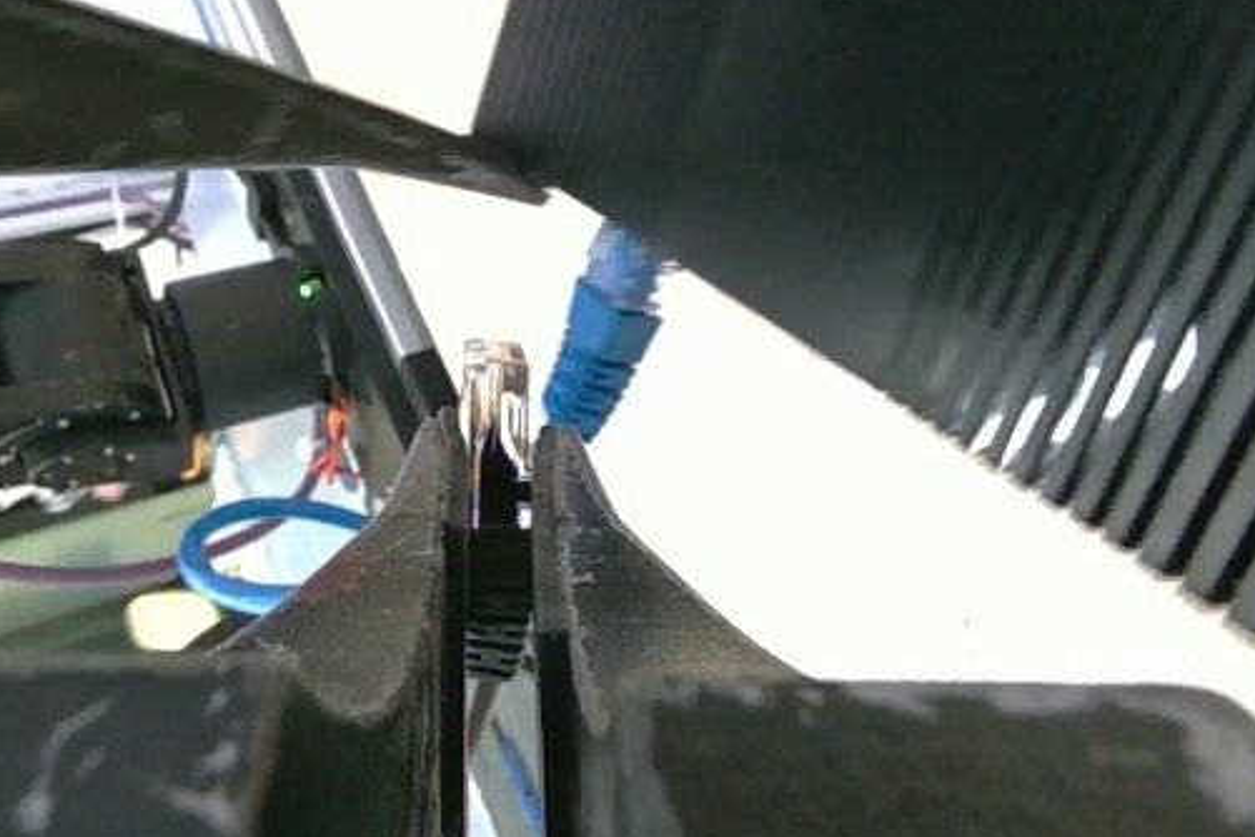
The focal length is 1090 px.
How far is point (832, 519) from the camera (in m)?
0.193
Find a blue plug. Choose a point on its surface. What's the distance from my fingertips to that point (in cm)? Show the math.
Where the fingertips would meet: at (513, 445), depth ≈ 14.9 cm
Blue plug: at (599, 324), depth ≈ 14.8 cm
Ahead = object depth - fingertip depth = 14.8 - 14.9 = -0.1 cm
Right of the fingertips ≈ 1.2 cm
Down from the fingertips ≈ -1.7 cm
Straight-line distance = √(ahead² + right² + down²) = √((-0.1)² + 1.2² + (-1.7)²) = 2.1 cm
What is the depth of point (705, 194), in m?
0.125
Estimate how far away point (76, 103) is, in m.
0.109
